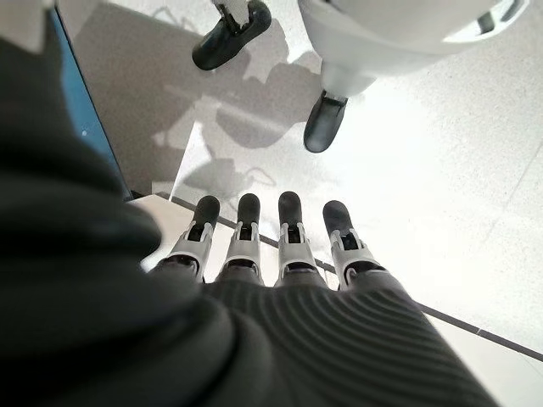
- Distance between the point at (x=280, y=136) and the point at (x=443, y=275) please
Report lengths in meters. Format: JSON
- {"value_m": 0.482}
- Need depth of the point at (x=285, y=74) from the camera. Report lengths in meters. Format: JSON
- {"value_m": 0.546}
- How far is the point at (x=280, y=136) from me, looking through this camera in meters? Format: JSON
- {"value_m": 0.573}
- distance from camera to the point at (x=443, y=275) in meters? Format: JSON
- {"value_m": 0.571}
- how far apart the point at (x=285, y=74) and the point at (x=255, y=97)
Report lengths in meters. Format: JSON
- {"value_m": 0.078}
